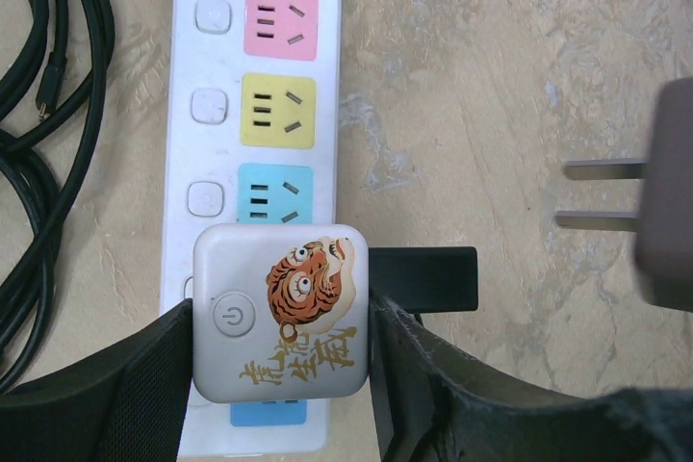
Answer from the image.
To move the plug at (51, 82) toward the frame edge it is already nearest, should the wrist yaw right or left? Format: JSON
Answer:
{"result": "right"}
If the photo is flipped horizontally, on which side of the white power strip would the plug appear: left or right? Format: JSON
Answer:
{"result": "right"}
